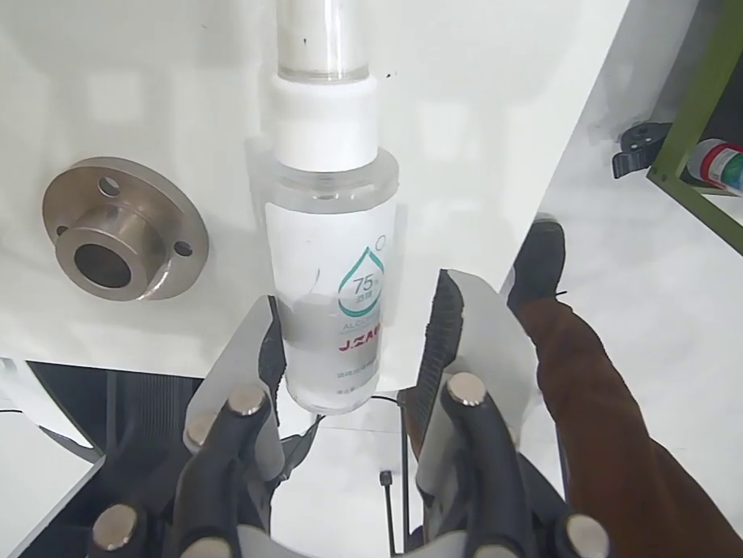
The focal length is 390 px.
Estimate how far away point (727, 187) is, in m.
0.546
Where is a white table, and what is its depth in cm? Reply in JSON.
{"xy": [98, 13], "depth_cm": 9.9}
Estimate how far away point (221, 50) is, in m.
0.104
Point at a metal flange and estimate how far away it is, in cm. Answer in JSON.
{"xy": [124, 227], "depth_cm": 12.3}
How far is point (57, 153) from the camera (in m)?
0.125
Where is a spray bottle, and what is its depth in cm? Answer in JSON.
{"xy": [326, 214], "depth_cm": 8.7}
